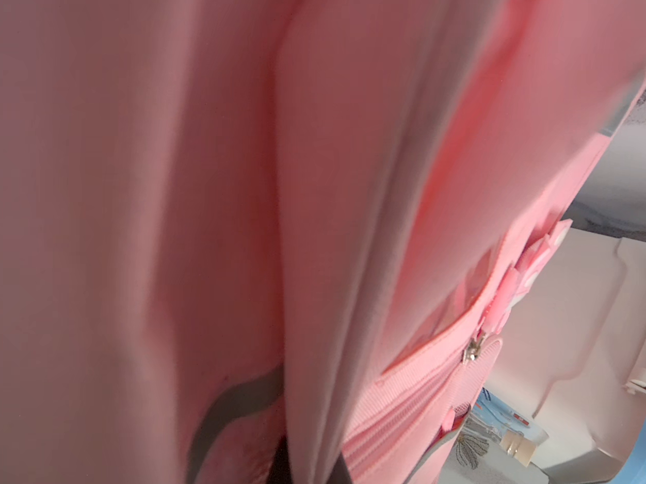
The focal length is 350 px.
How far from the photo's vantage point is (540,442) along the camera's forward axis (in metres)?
0.384

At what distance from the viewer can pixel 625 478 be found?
11.20 inches

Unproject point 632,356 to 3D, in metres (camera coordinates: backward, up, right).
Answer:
(-0.317, -0.096, 0.273)

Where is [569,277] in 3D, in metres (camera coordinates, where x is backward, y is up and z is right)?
(-0.381, -0.037, 0.261)

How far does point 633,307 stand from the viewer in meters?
0.337

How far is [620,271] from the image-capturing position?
36.1 cm

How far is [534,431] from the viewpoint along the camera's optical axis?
370 millimetres

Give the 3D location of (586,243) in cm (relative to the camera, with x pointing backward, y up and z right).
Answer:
(-39.3, -0.3, 28.6)

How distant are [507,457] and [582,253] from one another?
51.7 centimetres

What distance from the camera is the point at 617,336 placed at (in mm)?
330

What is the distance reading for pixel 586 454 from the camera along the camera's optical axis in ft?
1.073

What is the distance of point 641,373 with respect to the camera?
0.974 ft

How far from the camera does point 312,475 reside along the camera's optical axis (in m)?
0.073
